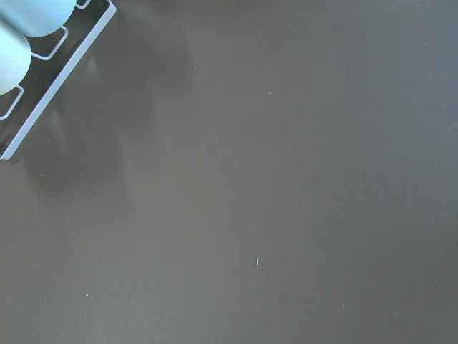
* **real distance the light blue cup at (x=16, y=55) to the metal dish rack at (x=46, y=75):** 8.4 cm.
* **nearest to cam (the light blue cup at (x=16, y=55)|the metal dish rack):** The light blue cup.
